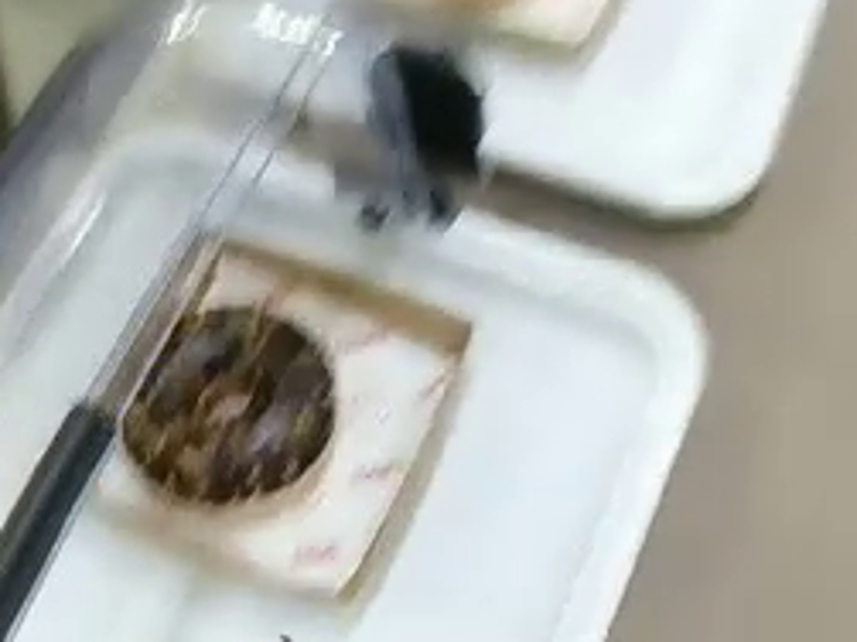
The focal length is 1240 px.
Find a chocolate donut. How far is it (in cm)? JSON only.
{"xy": [230, 414], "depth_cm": 49.4}
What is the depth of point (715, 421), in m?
0.524
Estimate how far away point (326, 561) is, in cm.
49.0
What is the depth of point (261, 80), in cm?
38.1
